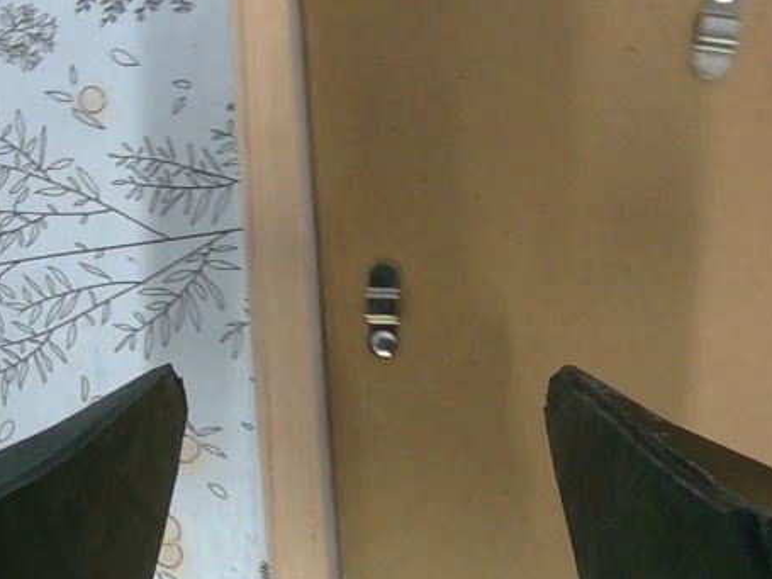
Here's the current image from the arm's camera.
Q: What is the depth gap between the gripper fingertips and the metal clip at [716, 26], along the approach direction only? Answer in a sentence.
A: The axial distance from the jaws to the metal clip at [716, 26] is 7.1 cm.
Q: How far should you strafe to line up with the metal clip at [716, 26]? Answer in a sentence.
A: The arm's lateral step to align the jaws with the metal clip at [716, 26] is 8.0 cm right.
